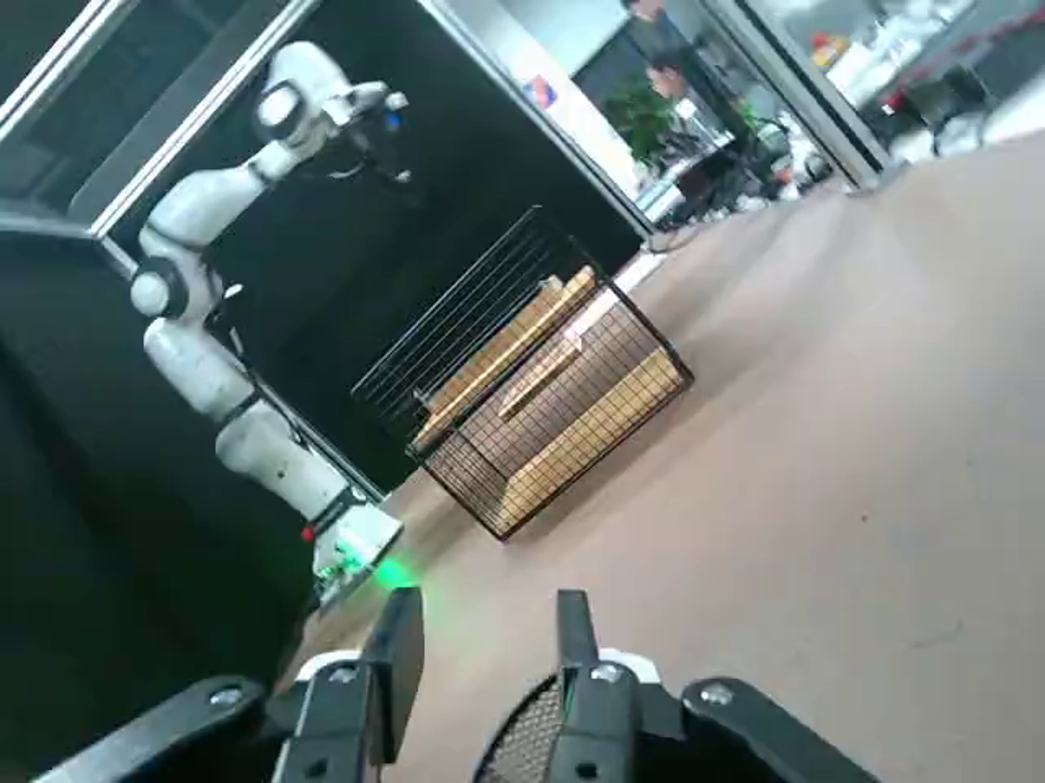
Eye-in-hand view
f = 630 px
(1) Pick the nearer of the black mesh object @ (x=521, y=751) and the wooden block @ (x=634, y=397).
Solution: black mesh object
